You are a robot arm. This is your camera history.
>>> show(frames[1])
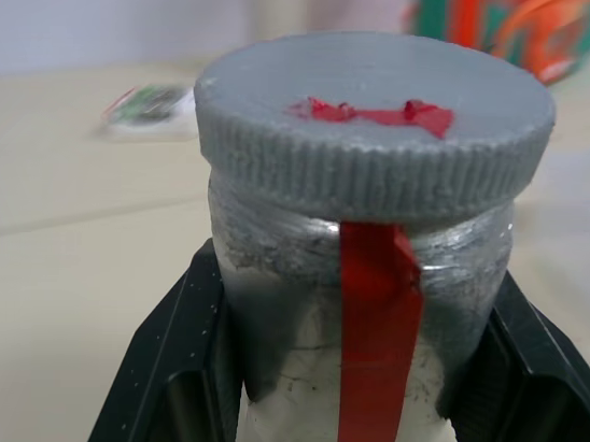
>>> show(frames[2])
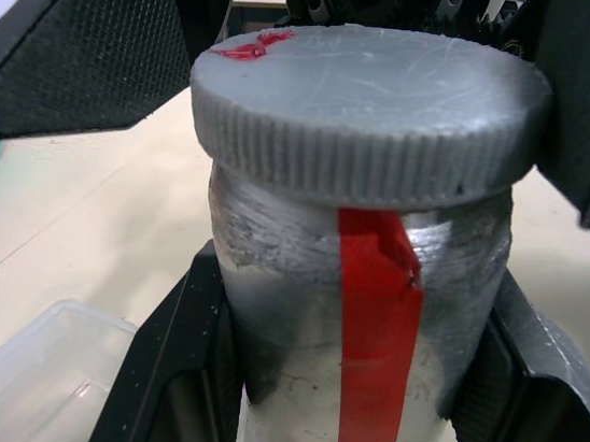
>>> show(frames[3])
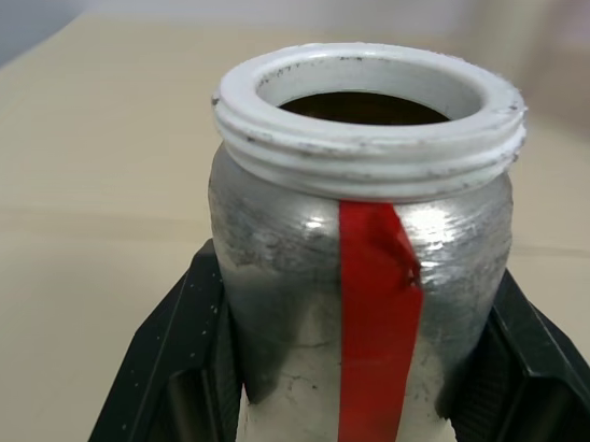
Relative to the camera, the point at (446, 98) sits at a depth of 64mm.
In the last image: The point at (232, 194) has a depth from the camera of 58mm.
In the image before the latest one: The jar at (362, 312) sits 55mm from the camera.
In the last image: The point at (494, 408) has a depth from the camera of 62mm.
